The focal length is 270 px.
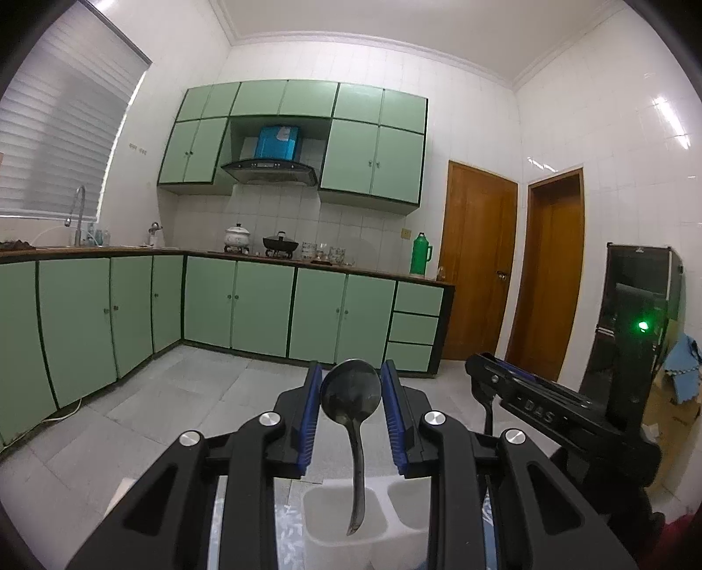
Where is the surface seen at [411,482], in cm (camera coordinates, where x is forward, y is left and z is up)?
(23.0, -6.4, -19.4)

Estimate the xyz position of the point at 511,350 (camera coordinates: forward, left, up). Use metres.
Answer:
(2.497, -1.727, -0.570)

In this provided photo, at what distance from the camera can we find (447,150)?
7.639 feet

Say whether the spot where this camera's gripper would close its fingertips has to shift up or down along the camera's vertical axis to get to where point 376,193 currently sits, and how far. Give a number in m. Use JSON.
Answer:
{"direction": "up", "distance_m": 0.835}

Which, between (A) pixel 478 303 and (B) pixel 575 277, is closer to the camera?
(B) pixel 575 277

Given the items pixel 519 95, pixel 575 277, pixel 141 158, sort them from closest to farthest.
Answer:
pixel 141 158
pixel 575 277
pixel 519 95

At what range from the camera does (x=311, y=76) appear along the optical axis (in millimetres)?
2107

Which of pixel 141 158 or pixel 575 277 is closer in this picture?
pixel 141 158

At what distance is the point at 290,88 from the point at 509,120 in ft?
8.229

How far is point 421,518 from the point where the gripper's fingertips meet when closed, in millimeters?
187

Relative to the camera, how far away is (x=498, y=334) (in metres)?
2.660

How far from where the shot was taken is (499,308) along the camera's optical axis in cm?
261.6

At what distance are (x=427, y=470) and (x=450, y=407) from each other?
181.7cm

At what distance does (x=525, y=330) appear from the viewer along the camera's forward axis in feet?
7.958

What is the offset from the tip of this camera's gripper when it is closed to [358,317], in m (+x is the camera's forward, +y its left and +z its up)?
(1.839, -0.055, -0.105)

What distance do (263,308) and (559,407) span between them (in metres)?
1.978

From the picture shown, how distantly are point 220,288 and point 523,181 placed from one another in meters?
3.253

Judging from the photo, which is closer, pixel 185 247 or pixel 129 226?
pixel 129 226

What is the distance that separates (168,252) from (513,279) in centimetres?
321.5

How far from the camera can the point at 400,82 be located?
7.114 feet

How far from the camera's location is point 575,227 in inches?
67.94

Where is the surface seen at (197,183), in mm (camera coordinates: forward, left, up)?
(1874, 1313, 979)

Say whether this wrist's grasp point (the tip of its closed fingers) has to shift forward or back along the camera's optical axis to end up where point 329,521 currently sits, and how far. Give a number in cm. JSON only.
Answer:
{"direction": "forward", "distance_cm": 4.3}

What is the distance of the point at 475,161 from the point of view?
7.736 ft

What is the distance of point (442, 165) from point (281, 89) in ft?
5.599

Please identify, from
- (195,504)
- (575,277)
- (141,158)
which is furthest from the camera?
(575,277)

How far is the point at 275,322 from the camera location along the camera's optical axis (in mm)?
1952
